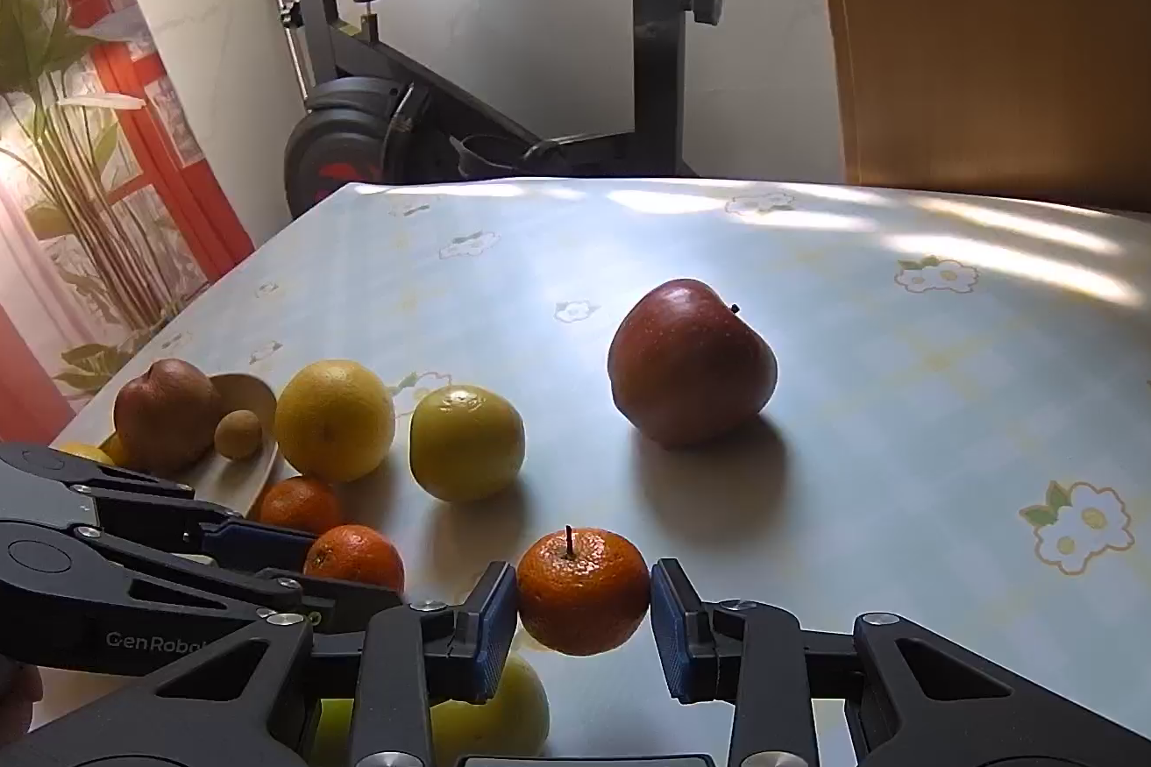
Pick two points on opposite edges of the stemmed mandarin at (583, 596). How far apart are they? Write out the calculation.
Physical size ~ 3.0 cm
Opposite edges: (579, 528), (588, 655)
Size in the image = sqrt((588 - 579)**2 + (655 - 528)**2) = 127 px
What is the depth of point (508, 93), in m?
1.162
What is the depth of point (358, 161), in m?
1.033
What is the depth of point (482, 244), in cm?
45.1
